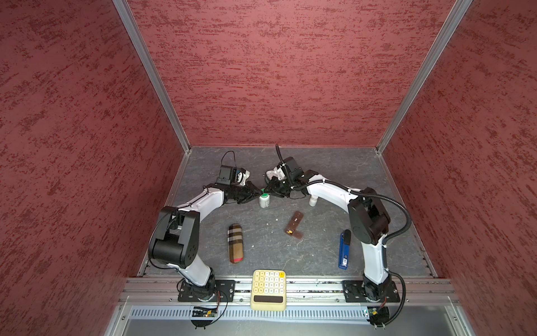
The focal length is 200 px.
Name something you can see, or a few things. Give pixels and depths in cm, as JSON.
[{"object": "white slotted cable duct", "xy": [136, 313], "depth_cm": 72.3}, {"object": "small white pill bottle", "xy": [313, 200], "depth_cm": 95.9}, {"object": "aluminium front rail", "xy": [416, 292], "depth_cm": 77.2}, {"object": "yellow calculator", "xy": [268, 290], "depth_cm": 74.0}, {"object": "plaid glasses case", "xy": [235, 231], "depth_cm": 87.9}]
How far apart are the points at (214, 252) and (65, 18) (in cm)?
87.5
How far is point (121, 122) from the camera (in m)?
0.746
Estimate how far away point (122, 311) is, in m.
0.725
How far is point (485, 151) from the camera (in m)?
0.648
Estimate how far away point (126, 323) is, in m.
0.707
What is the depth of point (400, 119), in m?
1.077
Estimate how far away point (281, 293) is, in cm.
73.9
